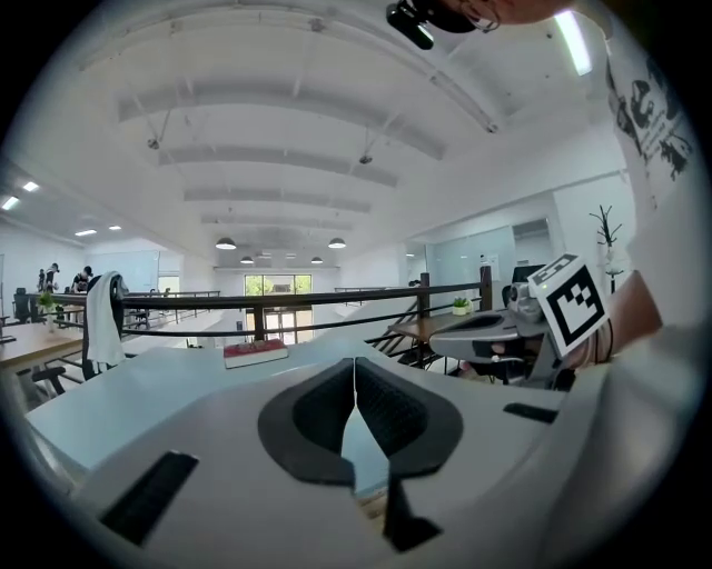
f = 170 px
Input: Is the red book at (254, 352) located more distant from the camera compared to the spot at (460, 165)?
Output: no
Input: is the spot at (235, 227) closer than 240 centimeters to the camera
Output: no
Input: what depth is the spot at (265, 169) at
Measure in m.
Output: 2.999 meters
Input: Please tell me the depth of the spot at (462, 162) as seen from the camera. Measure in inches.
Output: 98.7 inches
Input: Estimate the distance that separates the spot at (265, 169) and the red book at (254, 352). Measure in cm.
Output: 394.0 centimeters
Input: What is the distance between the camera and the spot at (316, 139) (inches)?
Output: 96.5 inches
